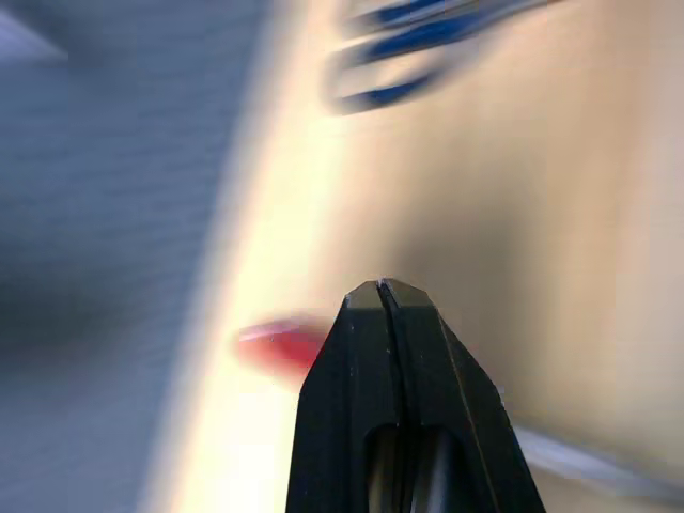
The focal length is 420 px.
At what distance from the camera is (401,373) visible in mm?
66

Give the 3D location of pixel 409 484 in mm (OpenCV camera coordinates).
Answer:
(10, 34, 63)

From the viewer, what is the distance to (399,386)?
65 mm

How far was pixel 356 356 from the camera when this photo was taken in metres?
0.068

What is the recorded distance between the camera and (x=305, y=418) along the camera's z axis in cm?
6.3

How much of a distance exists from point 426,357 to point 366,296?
0.022 metres

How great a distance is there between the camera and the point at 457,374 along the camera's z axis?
0.219 ft

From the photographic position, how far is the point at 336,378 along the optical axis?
6.7 cm

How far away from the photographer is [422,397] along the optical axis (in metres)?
0.061

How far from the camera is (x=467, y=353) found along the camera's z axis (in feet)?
0.239

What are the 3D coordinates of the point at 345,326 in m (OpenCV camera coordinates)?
(0.001, 0.012, 0.075)

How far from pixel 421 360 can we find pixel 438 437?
1.2cm

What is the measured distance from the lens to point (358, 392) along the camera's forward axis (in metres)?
0.062

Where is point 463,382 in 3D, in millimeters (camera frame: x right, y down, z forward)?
(19, 20, 67)
